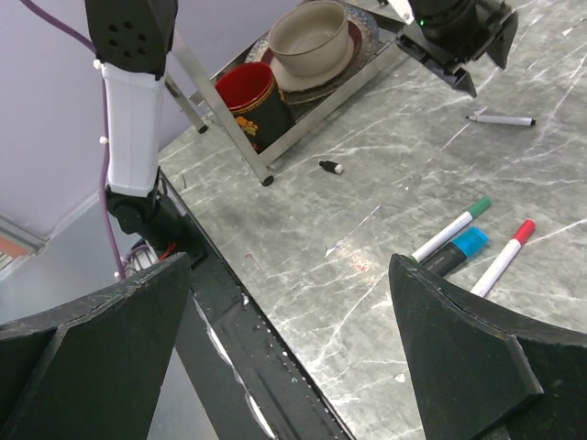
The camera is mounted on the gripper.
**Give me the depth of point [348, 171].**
55cm

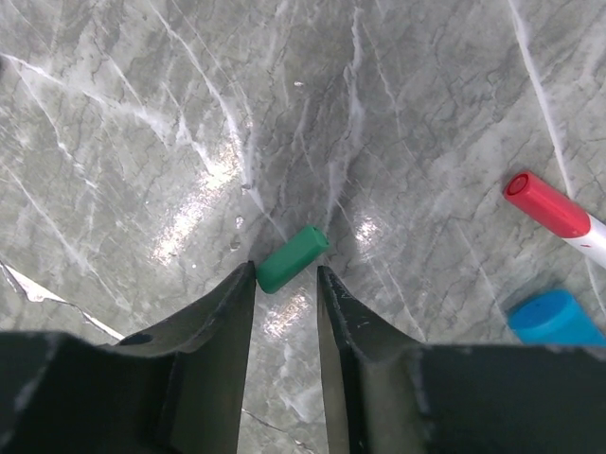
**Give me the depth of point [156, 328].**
8cm

